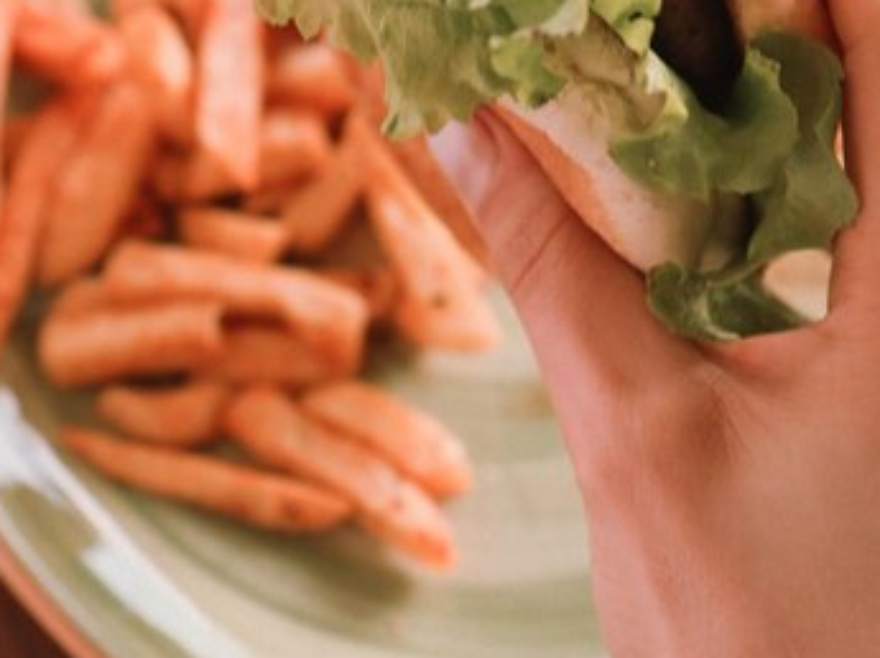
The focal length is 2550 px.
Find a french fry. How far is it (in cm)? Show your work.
Location: (210, 483)
Edges: (59, 439), (343, 519)
Apparent size = √((343 − 59)² + (519 − 439)²) = 295 px
Real size ≈ 4.4 cm
Depth = focal length × real size ÷ apparent size = 2550 × 4.4 ÷ 295 = 38.0 cm
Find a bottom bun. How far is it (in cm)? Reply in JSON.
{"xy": [564, 144], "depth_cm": 32.7}
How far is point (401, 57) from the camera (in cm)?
30.9
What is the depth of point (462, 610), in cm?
38.6
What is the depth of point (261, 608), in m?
0.374
